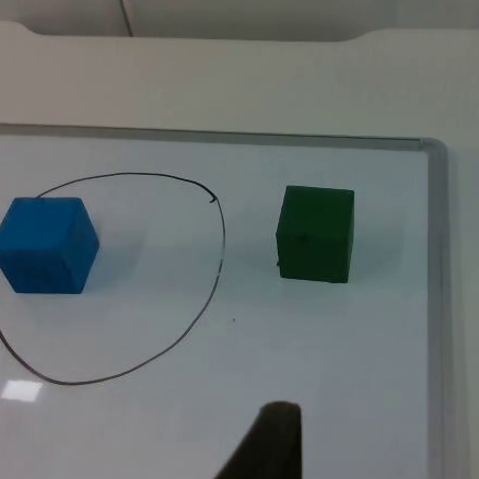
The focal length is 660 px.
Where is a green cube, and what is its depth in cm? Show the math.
Position in the image: (315, 233)
Endpoints: (311, 280), (318, 187)
Size in pixels = √((318 - 311)² + (280 - 187)²) = 93 px
True size ≈ 6.7 cm
Depth = focal length · true size / size in pixels = 660 · 6.7 / 93 = 47.5 cm
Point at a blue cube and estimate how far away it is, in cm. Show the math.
Position in the image: (43, 246)
Endpoints: (44, 198), (44, 293)
Size in pixels = 293 - 198 = 95 px
True size ≈ 6.8 cm
Depth = focal length · true size / size in pixels = 660 · 6.8 / 95 = 47.2 cm
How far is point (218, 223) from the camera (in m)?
0.531
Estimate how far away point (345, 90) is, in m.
0.653
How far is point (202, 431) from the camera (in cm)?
41.2
